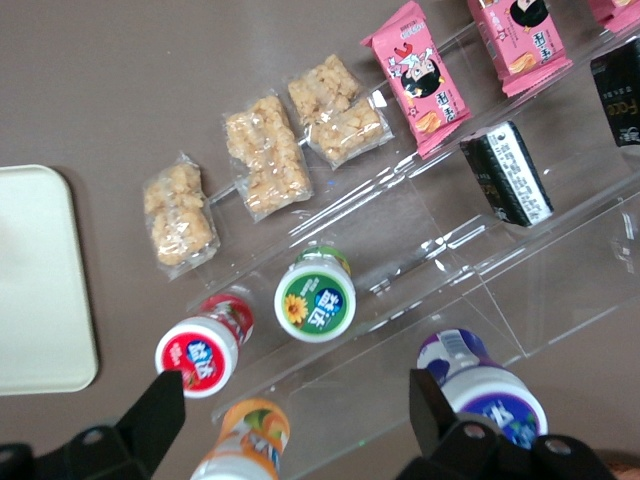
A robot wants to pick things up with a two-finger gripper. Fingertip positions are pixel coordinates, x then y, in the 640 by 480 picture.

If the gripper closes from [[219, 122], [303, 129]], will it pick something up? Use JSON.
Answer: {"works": false, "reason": "blocked"}

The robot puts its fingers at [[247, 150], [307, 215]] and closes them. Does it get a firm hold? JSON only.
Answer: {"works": false, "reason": "slips"}

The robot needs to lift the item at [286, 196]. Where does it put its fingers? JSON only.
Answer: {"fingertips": [[234, 197], [312, 156]]}

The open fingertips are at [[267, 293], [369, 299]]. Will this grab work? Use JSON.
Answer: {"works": true}

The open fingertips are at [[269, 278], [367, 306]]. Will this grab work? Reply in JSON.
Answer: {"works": true}

